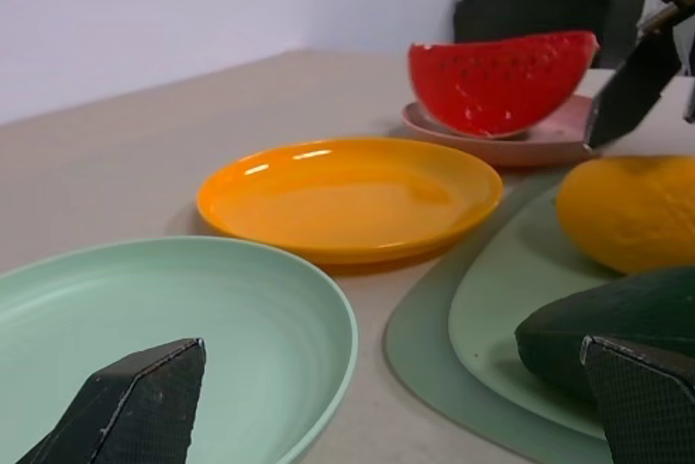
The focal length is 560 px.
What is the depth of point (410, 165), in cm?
41.1
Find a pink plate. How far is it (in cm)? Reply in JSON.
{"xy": [551, 143], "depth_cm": 39.4}
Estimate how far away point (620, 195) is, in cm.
25.0
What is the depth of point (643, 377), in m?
0.08
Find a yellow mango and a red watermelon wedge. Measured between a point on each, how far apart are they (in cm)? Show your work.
Yellow mango: pixel (643, 213), depth: about 24.4 cm
Red watermelon wedge: pixel (499, 88), depth: about 45.9 cm
Offset in the image plane: about 14.2 cm
Depth offset = 45.9 - 24.4 = 21.5 cm
Total distance = sqrt(offset in the image plane^2 + depth offset^2) = sqrt(14.2^2 + 21.5^2) = 25.8 cm
